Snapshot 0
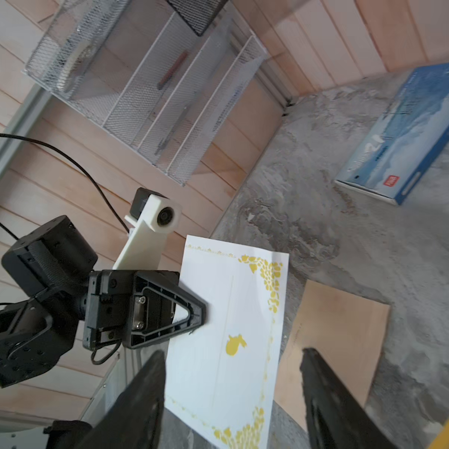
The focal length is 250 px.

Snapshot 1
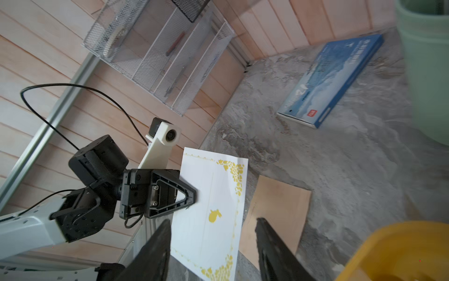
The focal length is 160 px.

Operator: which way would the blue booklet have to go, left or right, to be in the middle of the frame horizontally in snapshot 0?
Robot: left
